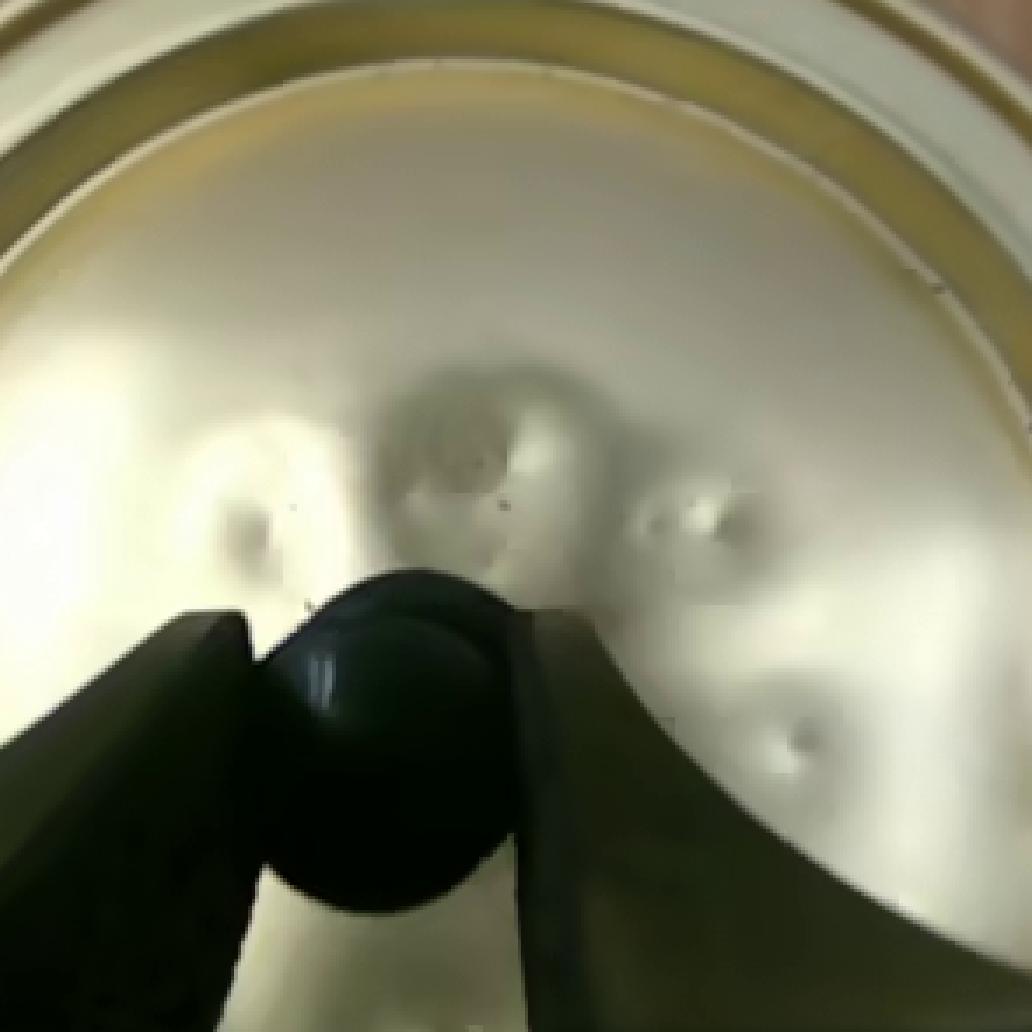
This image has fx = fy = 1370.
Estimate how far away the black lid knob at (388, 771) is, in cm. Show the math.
Physical size ≈ 2.9 cm
Edge pixels: (388, 575), (388, 911)
Size in pixels = 911 - 575 = 336 px
Distance from the camera = focal length · physical size / size in pixels = 1370 · 2.9 / 336 = 11.8 cm
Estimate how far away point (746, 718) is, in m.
0.15
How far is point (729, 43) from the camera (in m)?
0.15
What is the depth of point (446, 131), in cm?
16.3
